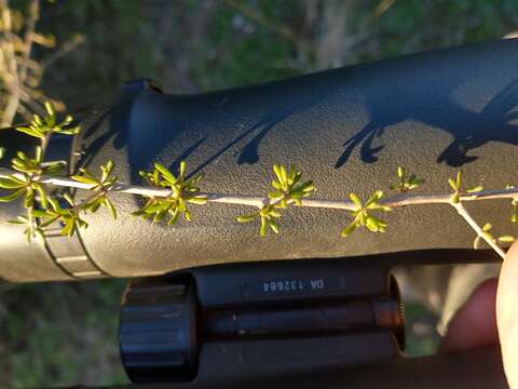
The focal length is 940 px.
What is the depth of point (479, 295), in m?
0.300
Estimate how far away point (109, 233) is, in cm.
24.9
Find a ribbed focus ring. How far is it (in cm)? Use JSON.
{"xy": [160, 330], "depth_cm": 25.8}
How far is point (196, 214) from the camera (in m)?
0.245
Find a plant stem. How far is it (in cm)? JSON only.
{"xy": [477, 227], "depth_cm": 21.5}
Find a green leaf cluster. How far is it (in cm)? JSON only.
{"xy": [280, 198], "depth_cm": 21.7}
